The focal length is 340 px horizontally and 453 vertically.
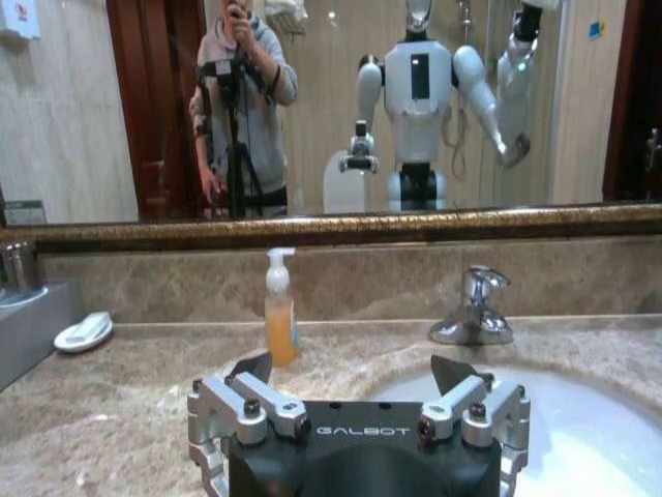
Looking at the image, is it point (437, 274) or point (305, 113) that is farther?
point (305, 113)

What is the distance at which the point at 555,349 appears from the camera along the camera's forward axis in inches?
23.59

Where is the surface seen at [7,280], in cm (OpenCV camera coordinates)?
(-65.8, 4.3, 67.2)

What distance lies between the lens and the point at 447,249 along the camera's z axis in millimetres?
674

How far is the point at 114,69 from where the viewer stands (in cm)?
122.9

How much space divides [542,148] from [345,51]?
64.94 inches

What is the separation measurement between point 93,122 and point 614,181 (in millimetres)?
2318

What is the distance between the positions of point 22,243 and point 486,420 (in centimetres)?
87.9

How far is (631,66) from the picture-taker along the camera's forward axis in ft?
5.272

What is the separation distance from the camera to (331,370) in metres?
0.584

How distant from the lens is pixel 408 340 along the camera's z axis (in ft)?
2.136

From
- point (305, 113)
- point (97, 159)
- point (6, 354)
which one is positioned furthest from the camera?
point (305, 113)

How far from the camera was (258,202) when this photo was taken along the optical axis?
5.649 feet

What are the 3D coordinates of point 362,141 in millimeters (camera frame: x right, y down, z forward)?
(79, -243, 979)

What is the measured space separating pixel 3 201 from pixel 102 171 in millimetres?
464

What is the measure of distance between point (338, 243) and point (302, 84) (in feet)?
7.938

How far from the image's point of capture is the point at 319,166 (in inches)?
118.61

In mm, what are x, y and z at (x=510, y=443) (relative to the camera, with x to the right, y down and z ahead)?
(73, 60, 139)

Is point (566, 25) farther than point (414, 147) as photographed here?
Yes

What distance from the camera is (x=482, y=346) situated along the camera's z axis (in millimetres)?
617

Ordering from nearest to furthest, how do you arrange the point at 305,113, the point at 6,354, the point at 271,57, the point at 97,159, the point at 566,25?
1. the point at 6,354
2. the point at 97,159
3. the point at 271,57
4. the point at 566,25
5. the point at 305,113

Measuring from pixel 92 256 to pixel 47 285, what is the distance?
9.8cm

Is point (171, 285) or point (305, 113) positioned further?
point (305, 113)
